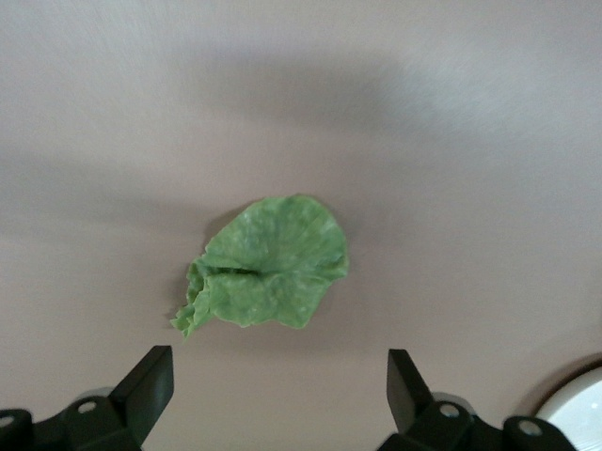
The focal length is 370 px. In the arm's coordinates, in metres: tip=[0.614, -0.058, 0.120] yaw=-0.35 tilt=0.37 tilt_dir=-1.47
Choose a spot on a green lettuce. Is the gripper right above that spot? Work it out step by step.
Green lettuce: at (268, 268)
Going straight down, the gripper lands at: (261, 247)
Offset right in the picture ≈ 0.004 m
Offset up in the picture ≈ -0.019 m
Picture right, in the arm's axes = (cos(yaw), sin(yaw)) = (cos(-0.35), sin(-0.35)) = (0.939, -0.343)
Picture up, in the arm's axes = (-sin(yaw), cos(yaw)) = (0.343, 0.939)
Move = offset right · picture right + offset up · picture up = 0.004 · (0.939, -0.343) + (-0.019) · (0.343, 0.939) = (-0.003, -0.019) m
New position = tip + move = (0.614, -0.058) + (-0.003, -0.019) = (0.611, -0.077) m
Distance to move = √((-0.003)² + (-0.019)²) = 0.019 m
Lined up (within 0.02 m)? 0.019 < 0.02, so yes
